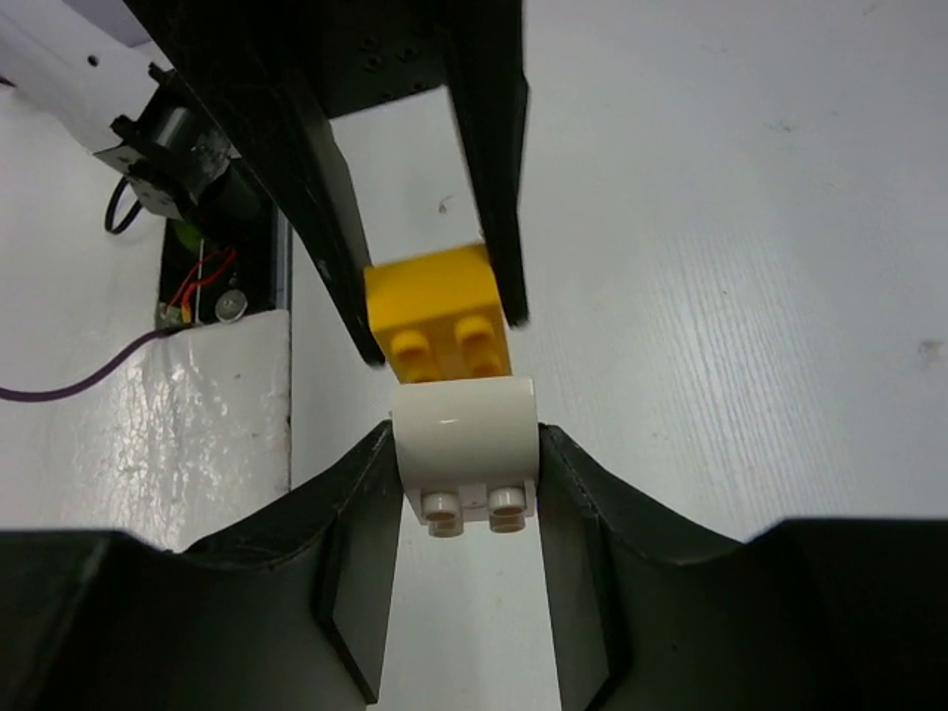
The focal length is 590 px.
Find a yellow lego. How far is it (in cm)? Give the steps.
Position in the image: (436, 317)
Endpoints: (373, 334), (499, 307)
Span in the image = sqrt((499 - 373)^2 + (334 - 307)^2) = 129 px
Actual span: about 3.1 cm
Depth = focal length * actual span / span in the image = 590 * 3.1 / 129 = 14.2 cm
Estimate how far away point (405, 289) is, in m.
0.14
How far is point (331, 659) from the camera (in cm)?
7.6
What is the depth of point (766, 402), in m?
0.37
